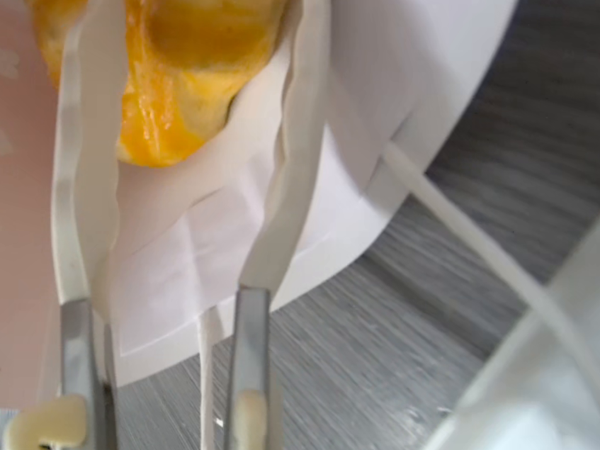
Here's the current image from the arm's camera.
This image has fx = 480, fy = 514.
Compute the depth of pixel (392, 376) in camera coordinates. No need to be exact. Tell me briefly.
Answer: Maybe 152 millimeters.
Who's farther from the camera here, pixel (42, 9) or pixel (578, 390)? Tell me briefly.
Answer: Pixel (42, 9), it's more distant.
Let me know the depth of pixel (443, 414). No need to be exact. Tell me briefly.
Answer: I'd estimate 140 millimeters.
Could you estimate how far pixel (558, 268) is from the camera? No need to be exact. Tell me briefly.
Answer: Maybe 123 millimeters.
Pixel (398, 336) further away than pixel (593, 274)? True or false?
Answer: True.
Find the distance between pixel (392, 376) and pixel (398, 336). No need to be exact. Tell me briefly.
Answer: I'd say 12 millimeters.
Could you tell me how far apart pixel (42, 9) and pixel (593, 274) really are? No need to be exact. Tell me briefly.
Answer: 159 millimeters or so.
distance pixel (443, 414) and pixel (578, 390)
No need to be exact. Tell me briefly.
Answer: ~33 millimeters
